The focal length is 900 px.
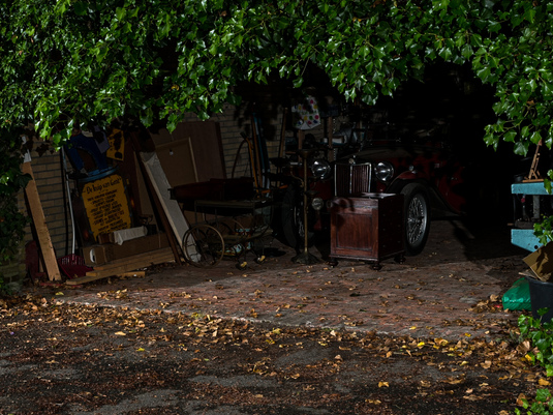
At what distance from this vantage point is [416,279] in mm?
9392

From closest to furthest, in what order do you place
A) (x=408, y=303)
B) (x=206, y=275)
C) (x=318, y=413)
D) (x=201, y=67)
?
1. (x=318, y=413)
2. (x=201, y=67)
3. (x=408, y=303)
4. (x=206, y=275)

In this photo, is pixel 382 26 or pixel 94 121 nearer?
pixel 382 26

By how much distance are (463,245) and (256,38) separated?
599cm

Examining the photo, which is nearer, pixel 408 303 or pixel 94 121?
pixel 408 303

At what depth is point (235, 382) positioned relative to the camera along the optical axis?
20.0 ft

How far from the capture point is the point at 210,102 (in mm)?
6708

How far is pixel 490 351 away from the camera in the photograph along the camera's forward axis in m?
6.56

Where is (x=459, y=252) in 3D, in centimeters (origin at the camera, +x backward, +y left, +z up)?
(-1102, -224, -54)

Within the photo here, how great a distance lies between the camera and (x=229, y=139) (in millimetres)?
12493

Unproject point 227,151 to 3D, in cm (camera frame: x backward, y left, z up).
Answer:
(-1245, 67, 77)

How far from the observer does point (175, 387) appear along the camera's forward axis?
19.7ft

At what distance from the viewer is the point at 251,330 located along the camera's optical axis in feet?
24.5

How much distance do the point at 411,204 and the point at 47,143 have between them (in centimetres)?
426

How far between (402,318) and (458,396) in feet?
6.94

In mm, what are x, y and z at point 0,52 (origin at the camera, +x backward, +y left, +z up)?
(-7644, 2317, 1303)

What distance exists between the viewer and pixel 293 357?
21.9 ft

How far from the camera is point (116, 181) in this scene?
34.2ft

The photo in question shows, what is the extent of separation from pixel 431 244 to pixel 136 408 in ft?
22.0

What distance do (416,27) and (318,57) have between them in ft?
2.28

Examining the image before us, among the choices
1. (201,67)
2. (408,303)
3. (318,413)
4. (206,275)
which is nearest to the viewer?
(318,413)

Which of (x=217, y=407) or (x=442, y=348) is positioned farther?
(x=442, y=348)

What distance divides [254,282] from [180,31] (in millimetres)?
3503
